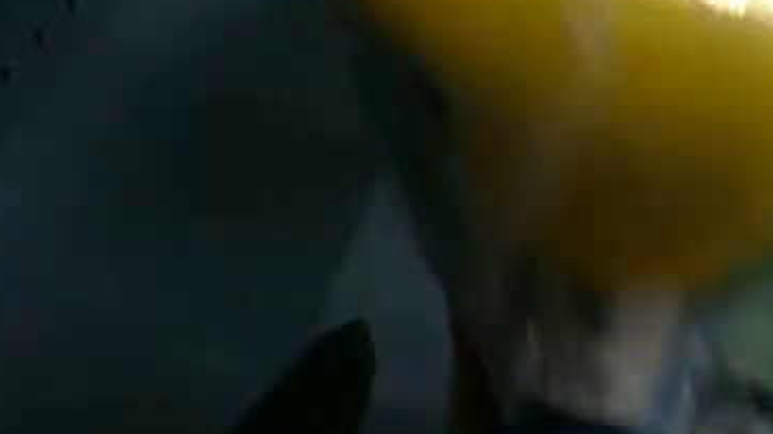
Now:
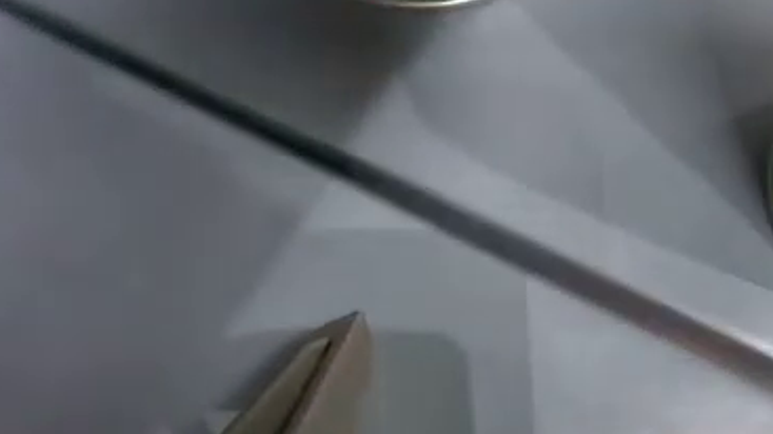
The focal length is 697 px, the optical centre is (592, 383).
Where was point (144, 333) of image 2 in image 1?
out of view
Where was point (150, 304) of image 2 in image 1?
out of view
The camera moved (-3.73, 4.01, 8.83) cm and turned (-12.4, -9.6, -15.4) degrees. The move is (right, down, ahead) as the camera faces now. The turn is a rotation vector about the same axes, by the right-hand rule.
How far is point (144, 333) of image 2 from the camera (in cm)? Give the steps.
In image 1: out of view, so can't triangulate
Depth by eye ≈ 12.8 cm
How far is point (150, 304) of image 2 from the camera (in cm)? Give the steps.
In image 1: out of view, so can't triangulate
Depth by eye ≈ 13.0 cm
